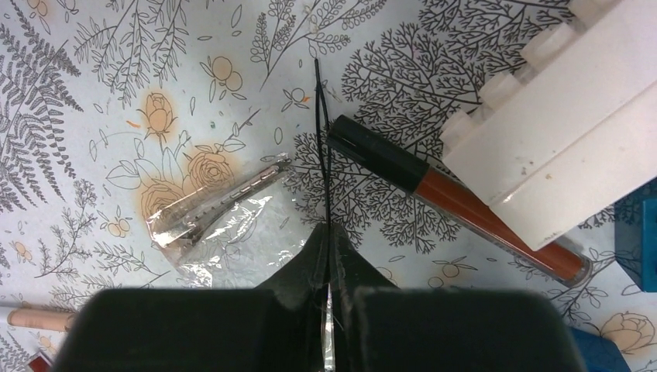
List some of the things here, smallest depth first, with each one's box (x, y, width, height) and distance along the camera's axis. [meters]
- white plastic box: [441, 0, 216, 250], 0.086 m
- lip gloss tube: [327, 115, 265, 172], 0.123 m
- clear plastic wrapper: [146, 155, 165, 133], 0.172 m
- lip gloss tube: [0, 306, 76, 26], 0.256 m

